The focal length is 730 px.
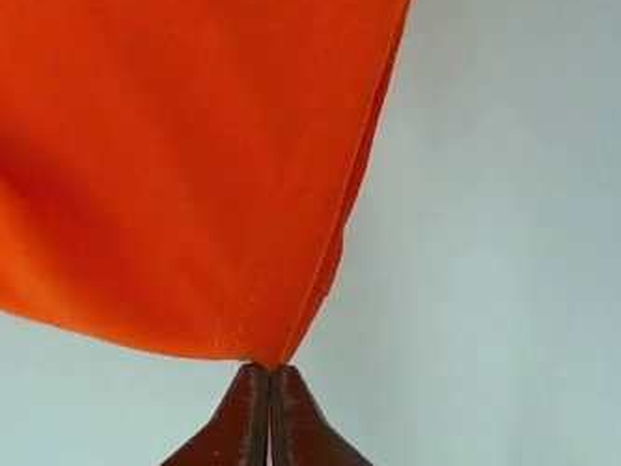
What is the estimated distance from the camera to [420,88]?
0.984ft

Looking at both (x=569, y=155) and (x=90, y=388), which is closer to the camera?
(x=569, y=155)

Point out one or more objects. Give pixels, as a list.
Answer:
- hem (316, 269)

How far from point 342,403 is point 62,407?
0.509ft

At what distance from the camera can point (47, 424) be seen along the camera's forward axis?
39.0 centimetres

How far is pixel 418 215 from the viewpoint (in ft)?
1.03

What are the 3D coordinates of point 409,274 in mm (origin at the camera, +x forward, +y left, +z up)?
(323, -43, -19)

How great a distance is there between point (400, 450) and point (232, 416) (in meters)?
0.26

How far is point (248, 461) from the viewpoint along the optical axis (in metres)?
0.09

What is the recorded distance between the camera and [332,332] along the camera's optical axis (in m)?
0.34

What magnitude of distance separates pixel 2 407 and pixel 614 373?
315 mm

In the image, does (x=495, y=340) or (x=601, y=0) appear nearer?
(x=601, y=0)

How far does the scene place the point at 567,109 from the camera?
11.46 inches

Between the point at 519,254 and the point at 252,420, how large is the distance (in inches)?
8.96

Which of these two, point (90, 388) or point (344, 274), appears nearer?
point (344, 274)

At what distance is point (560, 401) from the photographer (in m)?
0.33

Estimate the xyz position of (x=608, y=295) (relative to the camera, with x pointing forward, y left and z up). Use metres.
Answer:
(0.307, -0.124, -0.026)

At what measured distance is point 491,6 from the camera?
0.942ft
